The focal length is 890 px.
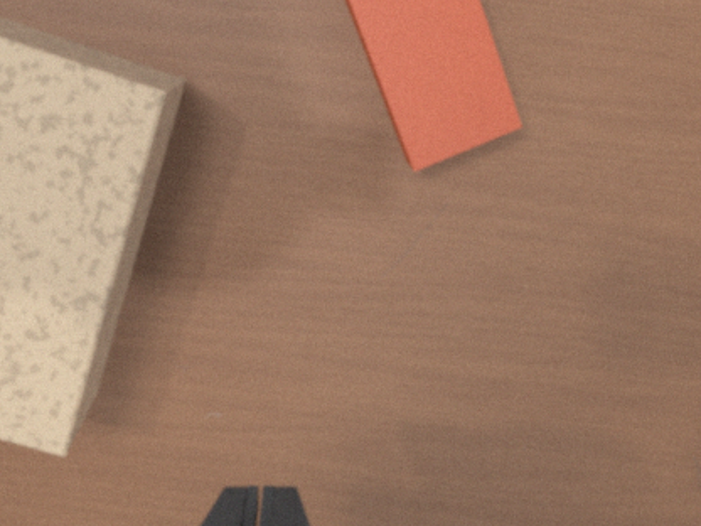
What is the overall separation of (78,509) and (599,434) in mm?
162

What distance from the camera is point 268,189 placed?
246 mm

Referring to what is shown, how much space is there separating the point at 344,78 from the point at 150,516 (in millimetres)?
145

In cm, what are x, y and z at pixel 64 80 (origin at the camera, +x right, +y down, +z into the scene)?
(-6.3, -4.0, 19.4)

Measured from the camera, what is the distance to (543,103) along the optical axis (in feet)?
0.802

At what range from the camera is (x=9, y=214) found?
20.1 cm

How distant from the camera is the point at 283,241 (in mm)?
250

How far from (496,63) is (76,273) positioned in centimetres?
11.5

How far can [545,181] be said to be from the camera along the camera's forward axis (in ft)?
0.821

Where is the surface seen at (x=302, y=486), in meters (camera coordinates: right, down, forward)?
(-0.015, 0.069, 0.271)

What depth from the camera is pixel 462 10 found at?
0.222m

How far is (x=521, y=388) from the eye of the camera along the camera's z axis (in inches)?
10.51

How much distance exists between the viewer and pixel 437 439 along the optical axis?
27.0 cm

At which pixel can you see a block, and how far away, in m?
(422, 27), 0.222 m
